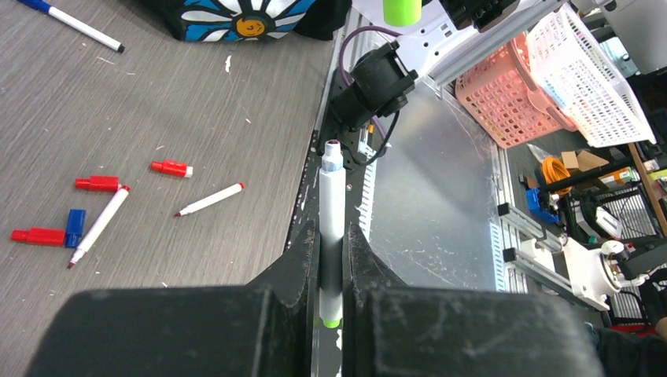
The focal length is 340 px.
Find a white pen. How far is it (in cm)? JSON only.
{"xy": [221, 195], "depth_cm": 39.1}
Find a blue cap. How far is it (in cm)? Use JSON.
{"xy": [77, 214], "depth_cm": 29.7}
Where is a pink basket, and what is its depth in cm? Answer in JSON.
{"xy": [501, 96], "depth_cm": 80.3}
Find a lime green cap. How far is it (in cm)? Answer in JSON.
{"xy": [401, 15], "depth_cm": 7.7}
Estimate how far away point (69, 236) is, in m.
0.290
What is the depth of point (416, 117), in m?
0.726
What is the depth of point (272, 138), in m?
0.475
